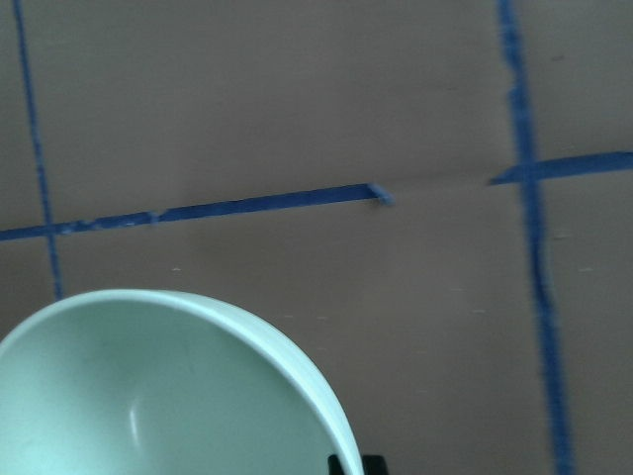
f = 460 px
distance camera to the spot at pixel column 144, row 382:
7.5 in.
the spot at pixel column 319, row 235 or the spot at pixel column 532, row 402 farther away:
The spot at pixel column 319, row 235.
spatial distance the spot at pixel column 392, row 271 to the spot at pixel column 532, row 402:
4.2 in.
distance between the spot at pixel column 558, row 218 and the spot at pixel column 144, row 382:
8.7 in.
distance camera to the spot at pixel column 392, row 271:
11.2 in.
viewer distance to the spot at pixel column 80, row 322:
6.8 in.
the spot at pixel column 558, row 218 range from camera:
9.7 in.
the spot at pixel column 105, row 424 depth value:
7.5 in.
